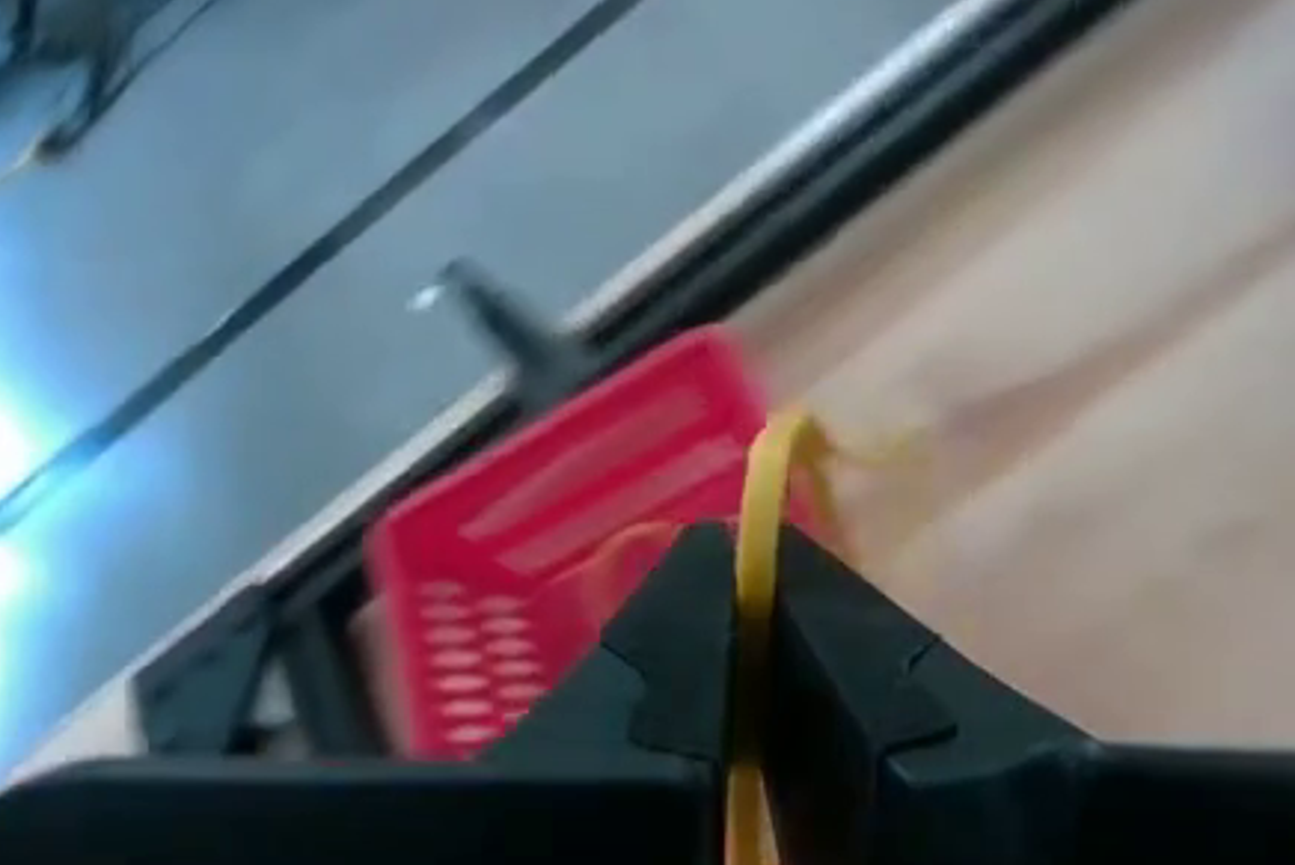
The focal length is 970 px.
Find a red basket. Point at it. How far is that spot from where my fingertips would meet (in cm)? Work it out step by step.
Where the fingertips would meet: pixel (743, 569), depth ≈ 11.0 cm
Red basket: pixel (518, 545), depth ≈ 28.3 cm
Forward = object depth − fingertip depth = 28.3 − 11.0 = 17.3 cm
Right of the fingertips ≈ -5.0 cm
Down from the fingertips ≈ 2.3 cm
Total distance = √(forward² + right² + down²) = √(17.3² + (-5.0)² + 2.3²) = 18.2 cm
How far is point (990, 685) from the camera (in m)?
0.067
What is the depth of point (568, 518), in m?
0.282
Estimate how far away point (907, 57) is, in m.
0.305
